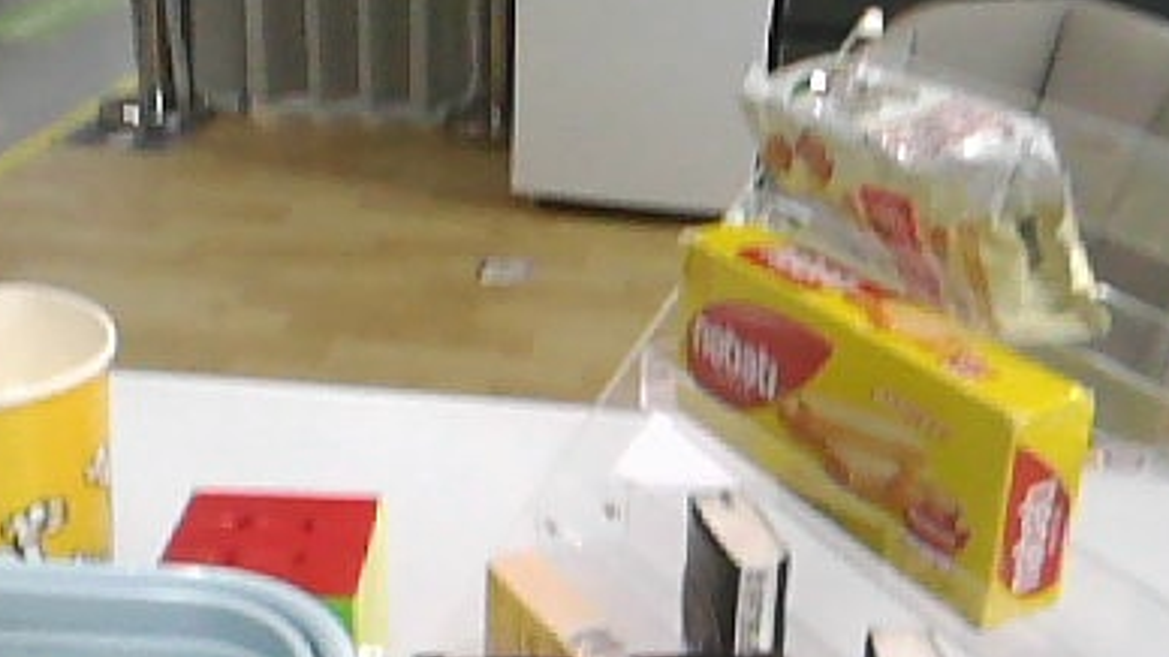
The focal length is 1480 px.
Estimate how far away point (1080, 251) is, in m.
0.545
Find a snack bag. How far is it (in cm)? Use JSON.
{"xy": [932, 188], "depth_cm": 53.2}
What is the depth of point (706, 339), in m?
0.629
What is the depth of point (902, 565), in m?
0.550
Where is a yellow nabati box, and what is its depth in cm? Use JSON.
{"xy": [932, 438], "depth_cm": 51.9}
